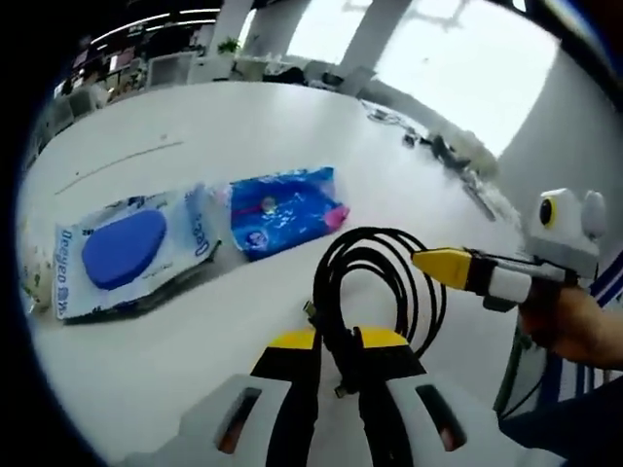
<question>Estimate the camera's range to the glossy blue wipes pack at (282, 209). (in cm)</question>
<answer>20.8 cm</answer>
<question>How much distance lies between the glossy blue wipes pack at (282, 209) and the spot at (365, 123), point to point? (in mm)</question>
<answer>576 mm</answer>
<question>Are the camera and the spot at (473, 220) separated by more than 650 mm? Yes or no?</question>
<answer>no</answer>
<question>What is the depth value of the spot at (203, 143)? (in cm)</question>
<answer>25.9 cm</answer>
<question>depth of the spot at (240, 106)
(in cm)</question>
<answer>40.5 cm</answer>
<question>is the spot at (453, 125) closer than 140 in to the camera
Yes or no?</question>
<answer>yes</answer>
